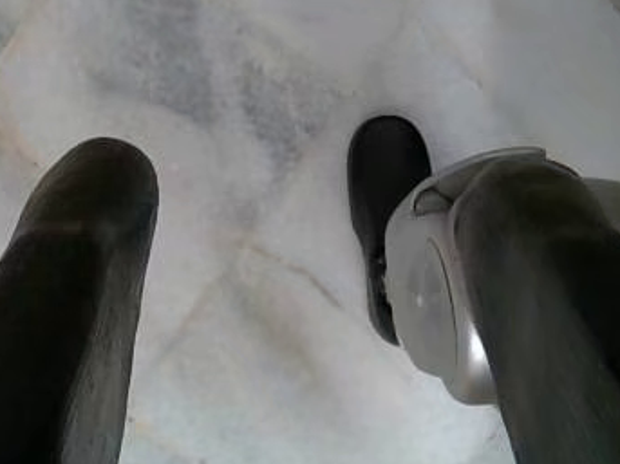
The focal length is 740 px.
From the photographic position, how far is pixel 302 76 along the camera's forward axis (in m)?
0.624

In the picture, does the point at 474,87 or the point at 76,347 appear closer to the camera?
the point at 76,347

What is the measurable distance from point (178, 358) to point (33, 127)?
0.797 feet

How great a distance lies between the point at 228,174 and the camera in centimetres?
63.8

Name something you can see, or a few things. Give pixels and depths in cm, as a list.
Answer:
- pale marble-tile floor (127, 55): 62.0 cm

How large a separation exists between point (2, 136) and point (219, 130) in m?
0.195

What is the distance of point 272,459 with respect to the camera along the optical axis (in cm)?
68.3

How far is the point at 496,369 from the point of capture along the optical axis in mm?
96

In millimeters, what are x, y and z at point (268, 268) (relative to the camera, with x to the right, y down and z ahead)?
(-37, 31, 653)

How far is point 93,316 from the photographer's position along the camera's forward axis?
6.7 centimetres

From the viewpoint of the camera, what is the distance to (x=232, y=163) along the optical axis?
0.637 metres

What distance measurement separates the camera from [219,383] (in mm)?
671

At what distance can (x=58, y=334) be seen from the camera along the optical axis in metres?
0.063

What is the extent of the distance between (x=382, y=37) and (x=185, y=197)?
0.718ft

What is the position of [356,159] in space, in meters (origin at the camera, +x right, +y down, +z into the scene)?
(0.038, -0.061, 0.620)

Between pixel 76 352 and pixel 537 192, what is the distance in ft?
0.190

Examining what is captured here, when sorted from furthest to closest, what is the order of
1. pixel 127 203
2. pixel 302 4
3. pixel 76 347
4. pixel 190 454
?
pixel 190 454, pixel 302 4, pixel 127 203, pixel 76 347

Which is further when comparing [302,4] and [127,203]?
[302,4]
